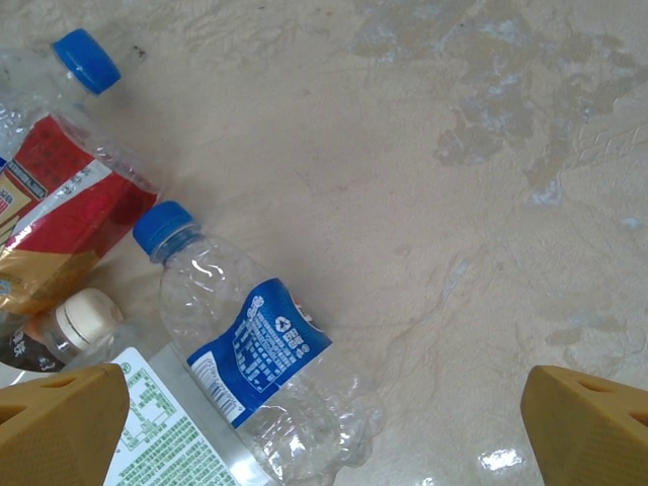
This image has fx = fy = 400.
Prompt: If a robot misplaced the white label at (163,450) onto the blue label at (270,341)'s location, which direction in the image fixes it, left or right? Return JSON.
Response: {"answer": "left"}

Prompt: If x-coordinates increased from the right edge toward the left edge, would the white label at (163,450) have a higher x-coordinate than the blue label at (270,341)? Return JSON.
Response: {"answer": "yes"}

